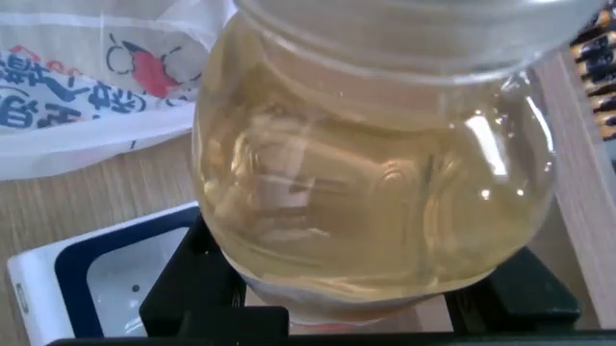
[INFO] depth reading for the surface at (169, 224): 209 mm
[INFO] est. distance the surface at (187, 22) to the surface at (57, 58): 125 mm
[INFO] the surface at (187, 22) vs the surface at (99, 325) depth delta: 144 mm
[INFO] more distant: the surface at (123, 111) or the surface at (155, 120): the surface at (123, 111)
